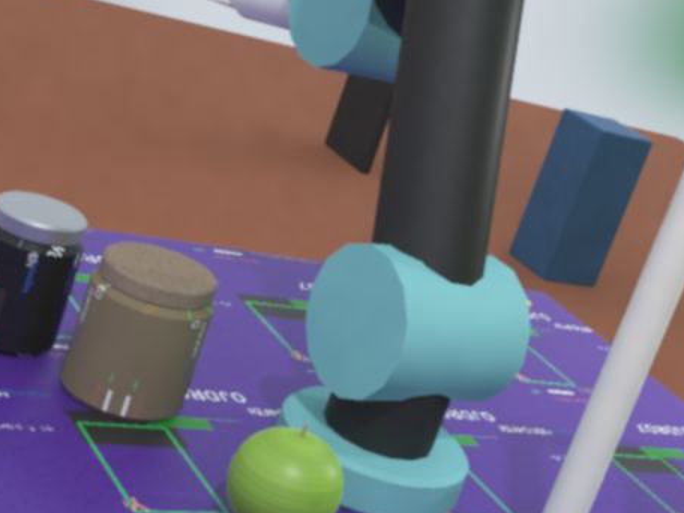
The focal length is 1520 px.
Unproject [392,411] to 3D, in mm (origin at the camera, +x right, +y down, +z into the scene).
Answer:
(35, 108, 1066)

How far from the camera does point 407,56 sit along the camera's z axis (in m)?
1.057

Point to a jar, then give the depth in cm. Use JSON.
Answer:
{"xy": [21, 275], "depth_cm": 108.8}

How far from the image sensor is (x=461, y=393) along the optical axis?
1083mm

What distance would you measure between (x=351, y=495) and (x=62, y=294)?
10.10 inches

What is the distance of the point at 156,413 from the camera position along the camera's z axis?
1.080 m

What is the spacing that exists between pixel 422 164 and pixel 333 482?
0.228 metres

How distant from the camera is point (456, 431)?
1.258 m

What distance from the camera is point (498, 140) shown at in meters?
1.062

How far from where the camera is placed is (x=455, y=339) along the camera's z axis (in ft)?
3.414

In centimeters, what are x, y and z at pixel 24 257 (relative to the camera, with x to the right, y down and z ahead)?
(-22.2, 0.0, 108.4)

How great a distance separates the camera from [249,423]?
1141 mm

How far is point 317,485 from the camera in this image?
958mm
